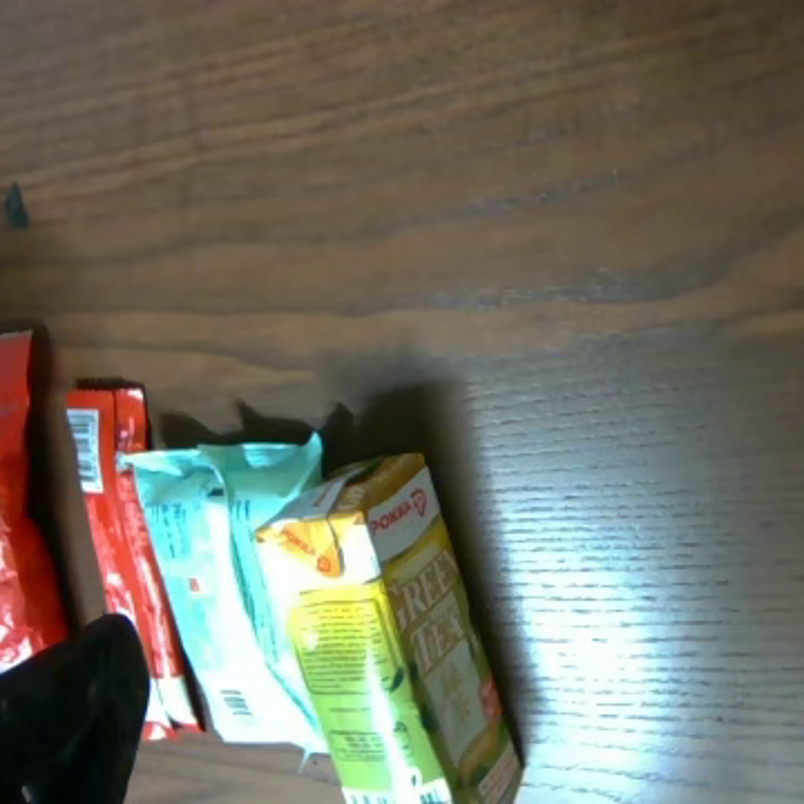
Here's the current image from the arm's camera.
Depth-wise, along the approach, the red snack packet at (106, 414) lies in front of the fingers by 18.0cm.
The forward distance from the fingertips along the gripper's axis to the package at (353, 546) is 10.0cm.
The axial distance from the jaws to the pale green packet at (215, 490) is 14.4cm.
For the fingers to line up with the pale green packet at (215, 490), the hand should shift 9.6cm left.
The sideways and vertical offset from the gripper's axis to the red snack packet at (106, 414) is 15.0cm left and 5.1cm down.
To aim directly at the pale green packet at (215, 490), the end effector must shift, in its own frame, down.
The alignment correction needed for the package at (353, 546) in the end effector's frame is 3.9cm left and 5.4cm down.
